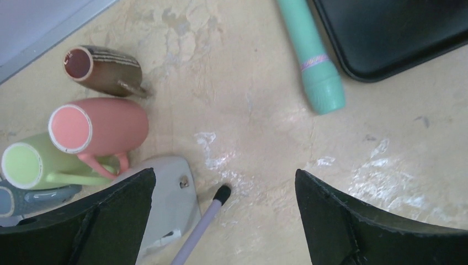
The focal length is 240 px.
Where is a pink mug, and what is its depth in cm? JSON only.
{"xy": [98, 125], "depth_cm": 27.4}
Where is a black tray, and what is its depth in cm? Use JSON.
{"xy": [389, 34], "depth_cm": 30.6}
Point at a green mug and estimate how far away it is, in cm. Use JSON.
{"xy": [38, 168], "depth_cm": 27.9}
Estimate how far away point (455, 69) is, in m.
0.30
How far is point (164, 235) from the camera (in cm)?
28.8
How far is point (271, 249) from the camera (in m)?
0.35
